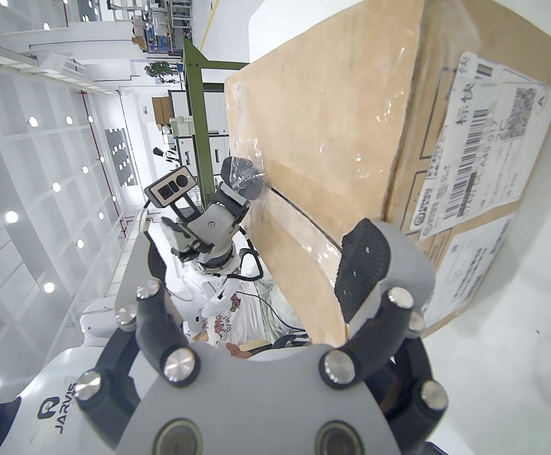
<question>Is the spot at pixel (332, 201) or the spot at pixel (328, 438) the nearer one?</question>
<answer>spot at pixel (328, 438)</answer>
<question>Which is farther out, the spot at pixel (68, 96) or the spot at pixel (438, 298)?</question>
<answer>spot at pixel (68, 96)</answer>
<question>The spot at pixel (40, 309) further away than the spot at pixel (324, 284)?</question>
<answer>Yes.</answer>
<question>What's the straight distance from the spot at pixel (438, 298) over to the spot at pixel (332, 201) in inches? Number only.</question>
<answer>5.1</answer>
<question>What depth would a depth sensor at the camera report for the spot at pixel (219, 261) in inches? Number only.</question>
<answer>12.1</answer>
